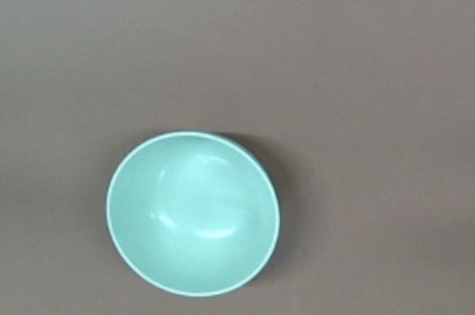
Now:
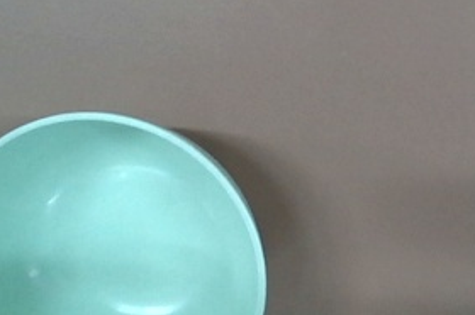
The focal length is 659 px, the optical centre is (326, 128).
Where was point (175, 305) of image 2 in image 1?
[229, 231]
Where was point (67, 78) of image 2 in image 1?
[163, 107]
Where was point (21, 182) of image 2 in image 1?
[144, 167]
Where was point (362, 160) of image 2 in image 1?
[330, 148]
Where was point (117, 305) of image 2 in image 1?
[196, 231]
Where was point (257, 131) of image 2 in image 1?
[271, 133]
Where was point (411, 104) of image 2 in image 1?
[356, 116]
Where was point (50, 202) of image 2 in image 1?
[158, 176]
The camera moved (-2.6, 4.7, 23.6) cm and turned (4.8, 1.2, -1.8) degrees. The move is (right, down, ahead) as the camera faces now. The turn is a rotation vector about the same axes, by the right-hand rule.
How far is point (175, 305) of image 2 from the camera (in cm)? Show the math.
Match in image 1: (229, 231)
Lens distortion: small
With the camera's turn undone = (229, 231) rotated by (-4.8, -1.2, 1.8) degrees = (209, 285)
Disparity in x = 209 - 175 = 34 px
Pixels from centre = 209 - 326 = -117 px
Depth = (focal length * move right - pixels from centre * move ahead) / disparity = (659 * (-2.6) - (-117) * 23.6) / 34 = (-1713.4 - (-2761.2)) / 34 = 1047.8 / 34 = 30.8 cm
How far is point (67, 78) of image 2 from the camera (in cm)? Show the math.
Match in image 1: (163, 107)
Lens distortion: small
With the camera's turn undone = (163, 107) rotated by (-4.8, -1.2, 1.8) degrees = (148, 157)
Disparity in x = 148 - 67 = 81 px
Pixels from centre = 148 - 326 = -178 px
Depth = (focal length * move right - pixels from centre * move ahead) / disparity = (659 * (-2.6) - (-178) * 23.6) / 81 = (-1713.4 - (-4200.8)) / 81 = 2487.4 / 81 = 30.7 cm
